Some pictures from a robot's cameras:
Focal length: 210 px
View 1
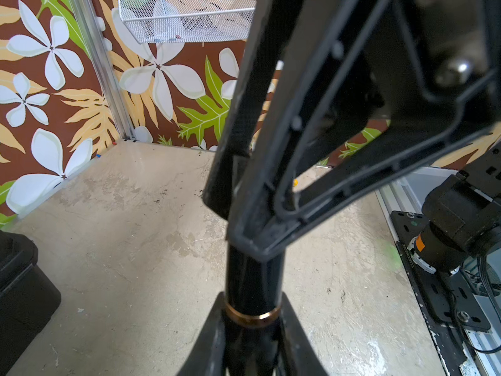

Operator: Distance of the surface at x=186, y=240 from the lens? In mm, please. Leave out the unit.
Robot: 384
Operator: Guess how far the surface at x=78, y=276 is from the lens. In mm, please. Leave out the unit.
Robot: 332
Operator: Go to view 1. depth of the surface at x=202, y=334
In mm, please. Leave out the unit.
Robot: 71
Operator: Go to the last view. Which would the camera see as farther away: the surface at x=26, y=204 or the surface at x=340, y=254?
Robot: surface at x=26, y=204
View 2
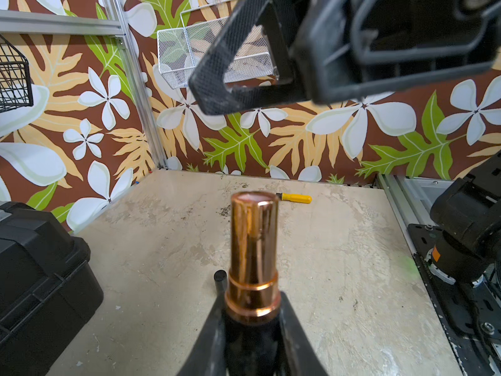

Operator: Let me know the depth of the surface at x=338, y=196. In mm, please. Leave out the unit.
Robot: 542
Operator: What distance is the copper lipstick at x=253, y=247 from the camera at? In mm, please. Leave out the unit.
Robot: 66
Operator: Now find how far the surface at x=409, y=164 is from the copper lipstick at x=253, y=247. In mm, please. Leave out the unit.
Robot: 667
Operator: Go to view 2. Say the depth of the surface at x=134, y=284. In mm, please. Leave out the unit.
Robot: 379
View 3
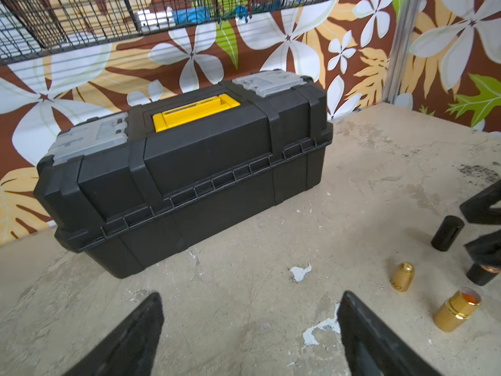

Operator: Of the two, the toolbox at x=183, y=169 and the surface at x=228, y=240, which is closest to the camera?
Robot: toolbox at x=183, y=169
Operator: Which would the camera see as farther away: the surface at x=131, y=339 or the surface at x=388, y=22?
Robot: surface at x=388, y=22
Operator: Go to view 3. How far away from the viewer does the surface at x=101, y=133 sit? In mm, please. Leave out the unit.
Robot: 289
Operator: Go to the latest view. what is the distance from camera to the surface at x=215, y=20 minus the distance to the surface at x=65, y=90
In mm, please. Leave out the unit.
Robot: -81
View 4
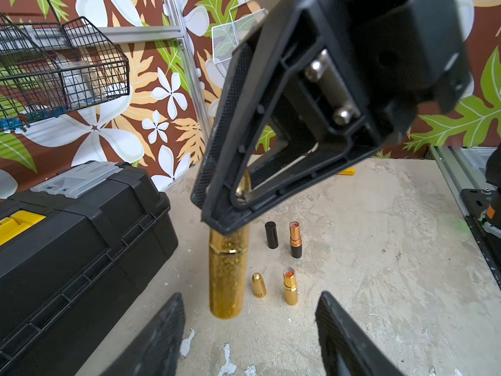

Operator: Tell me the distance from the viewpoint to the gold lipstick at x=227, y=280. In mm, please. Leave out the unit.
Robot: 99
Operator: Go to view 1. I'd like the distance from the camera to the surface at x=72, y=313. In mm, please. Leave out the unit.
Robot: 293
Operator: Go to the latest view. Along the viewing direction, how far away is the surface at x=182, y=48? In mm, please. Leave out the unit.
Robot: 710
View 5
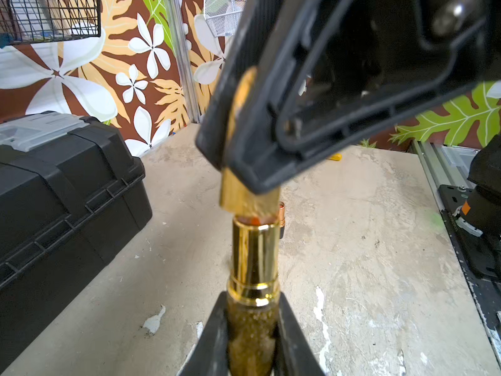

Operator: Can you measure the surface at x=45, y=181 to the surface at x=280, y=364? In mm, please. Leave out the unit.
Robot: 292
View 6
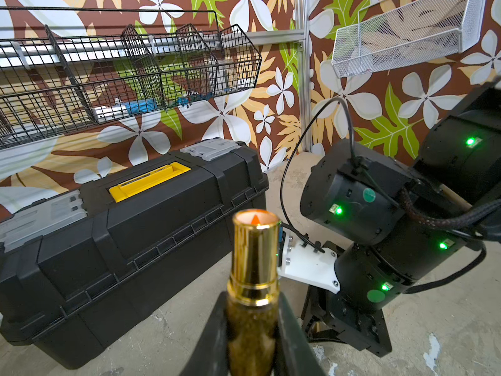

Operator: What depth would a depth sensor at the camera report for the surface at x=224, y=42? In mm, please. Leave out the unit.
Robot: 538
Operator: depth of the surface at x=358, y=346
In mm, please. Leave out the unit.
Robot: 197
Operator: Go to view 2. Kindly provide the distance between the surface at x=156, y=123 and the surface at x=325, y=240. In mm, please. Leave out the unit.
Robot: 653
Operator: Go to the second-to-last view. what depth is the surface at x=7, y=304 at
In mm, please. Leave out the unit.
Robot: 227
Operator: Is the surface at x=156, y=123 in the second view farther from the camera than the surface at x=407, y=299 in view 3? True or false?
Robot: true
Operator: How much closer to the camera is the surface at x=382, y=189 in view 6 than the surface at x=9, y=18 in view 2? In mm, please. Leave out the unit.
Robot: 224
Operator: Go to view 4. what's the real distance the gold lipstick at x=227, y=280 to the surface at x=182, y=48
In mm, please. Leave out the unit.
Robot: 809
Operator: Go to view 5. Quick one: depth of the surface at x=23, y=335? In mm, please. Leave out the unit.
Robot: 251
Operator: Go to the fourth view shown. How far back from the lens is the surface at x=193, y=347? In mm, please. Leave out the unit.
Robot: 288
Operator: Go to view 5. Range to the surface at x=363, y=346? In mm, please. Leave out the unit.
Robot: 241
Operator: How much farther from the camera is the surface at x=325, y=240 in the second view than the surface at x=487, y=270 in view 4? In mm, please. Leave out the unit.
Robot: 131
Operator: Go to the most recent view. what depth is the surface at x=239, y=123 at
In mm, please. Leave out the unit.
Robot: 676
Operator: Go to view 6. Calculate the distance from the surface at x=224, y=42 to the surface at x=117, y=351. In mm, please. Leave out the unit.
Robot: 628
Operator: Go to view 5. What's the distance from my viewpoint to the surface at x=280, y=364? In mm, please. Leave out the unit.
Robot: 79
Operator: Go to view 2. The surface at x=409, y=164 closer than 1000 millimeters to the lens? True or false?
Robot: true
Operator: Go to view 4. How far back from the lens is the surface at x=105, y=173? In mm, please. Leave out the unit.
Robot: 342
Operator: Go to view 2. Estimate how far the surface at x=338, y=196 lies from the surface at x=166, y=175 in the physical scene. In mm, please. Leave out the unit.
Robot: 528
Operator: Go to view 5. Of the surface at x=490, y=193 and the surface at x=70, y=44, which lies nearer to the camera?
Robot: surface at x=490, y=193
